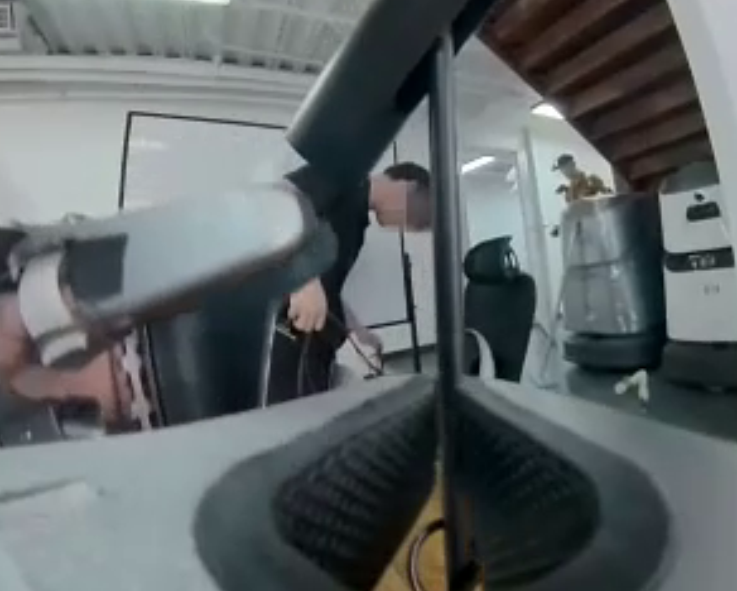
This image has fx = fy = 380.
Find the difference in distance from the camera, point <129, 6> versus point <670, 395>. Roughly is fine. About 53 cm
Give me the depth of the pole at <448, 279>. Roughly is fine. About 14 cm
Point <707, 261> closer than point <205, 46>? Yes
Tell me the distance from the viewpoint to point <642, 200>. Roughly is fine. About 186 cm
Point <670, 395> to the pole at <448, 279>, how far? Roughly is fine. About 193 cm
